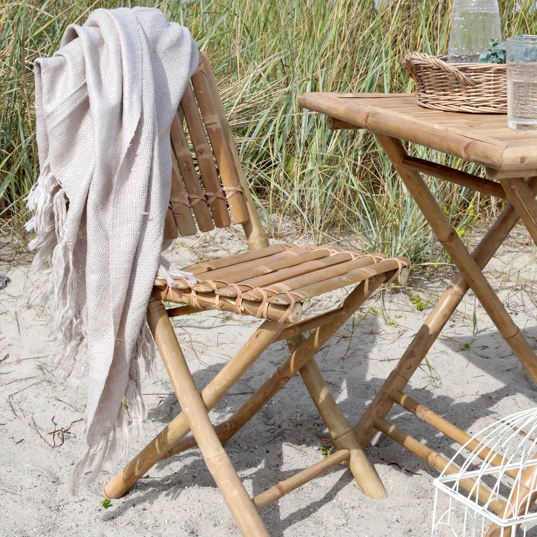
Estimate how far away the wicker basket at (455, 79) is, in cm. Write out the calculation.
Edges: (406, 68), (506, 80)
Actual size ≈ 19.9 cm
Size in pixels = √((506 − 406)² + (80 − 68)²) = 101 px
Focal length ≈ 1470 px
Depth = focal length × actual size / size in pixels = 1470 × 19.9 / 101 = 289.6 cm
